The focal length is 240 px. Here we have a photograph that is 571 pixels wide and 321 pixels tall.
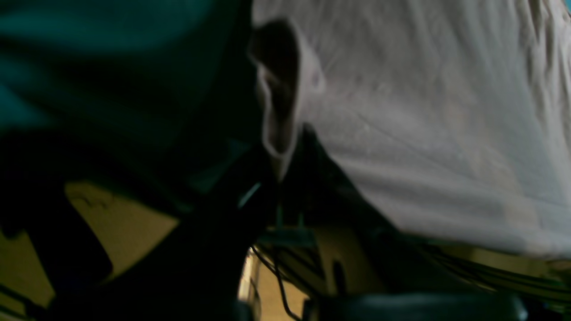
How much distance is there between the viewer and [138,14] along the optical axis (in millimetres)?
133

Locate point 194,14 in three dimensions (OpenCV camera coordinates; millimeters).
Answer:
(-58, -89, 144)

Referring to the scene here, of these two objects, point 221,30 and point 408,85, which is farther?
point 408,85

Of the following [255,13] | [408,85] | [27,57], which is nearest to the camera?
[27,57]

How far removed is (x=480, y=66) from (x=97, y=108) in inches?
12.40

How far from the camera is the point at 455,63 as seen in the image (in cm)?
22.4

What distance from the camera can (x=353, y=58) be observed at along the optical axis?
7.36 inches

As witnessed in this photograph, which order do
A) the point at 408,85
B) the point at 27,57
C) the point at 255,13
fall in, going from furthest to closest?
the point at 408,85 > the point at 255,13 > the point at 27,57

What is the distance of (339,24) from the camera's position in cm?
18.1

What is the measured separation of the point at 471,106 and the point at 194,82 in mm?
247

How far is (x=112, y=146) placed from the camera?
0.12m

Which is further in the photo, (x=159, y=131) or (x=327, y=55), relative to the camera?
(x=327, y=55)

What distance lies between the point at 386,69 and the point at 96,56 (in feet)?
0.64

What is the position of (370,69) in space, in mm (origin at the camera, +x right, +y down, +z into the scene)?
(64, -74, 193)

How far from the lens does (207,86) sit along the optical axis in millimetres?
146

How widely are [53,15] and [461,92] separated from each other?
0.985ft

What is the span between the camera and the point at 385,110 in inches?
7.62

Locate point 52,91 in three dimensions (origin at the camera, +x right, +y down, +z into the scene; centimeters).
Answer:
(-11.8, -3.5, 11.8)

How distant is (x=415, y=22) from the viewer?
20.8 centimetres

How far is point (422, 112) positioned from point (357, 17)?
0.10m

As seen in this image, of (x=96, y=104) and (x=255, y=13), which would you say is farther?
(x=255, y=13)

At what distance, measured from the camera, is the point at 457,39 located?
0.23 m

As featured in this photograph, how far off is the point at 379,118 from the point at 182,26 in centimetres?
14.9
